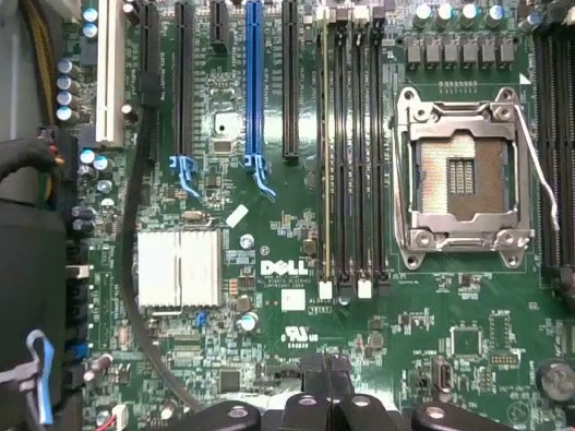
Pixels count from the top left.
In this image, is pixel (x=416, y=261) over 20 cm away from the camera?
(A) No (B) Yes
(B) Yes
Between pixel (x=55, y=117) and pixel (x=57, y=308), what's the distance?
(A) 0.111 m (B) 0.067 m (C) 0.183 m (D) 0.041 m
(A) 0.111 m
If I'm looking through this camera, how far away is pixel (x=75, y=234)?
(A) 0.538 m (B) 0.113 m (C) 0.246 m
(C) 0.246 m
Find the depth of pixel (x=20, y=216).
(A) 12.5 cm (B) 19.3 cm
(B) 19.3 cm
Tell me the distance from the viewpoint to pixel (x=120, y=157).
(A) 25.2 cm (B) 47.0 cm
(A) 25.2 cm
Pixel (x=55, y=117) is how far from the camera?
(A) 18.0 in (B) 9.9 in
(B) 9.9 in
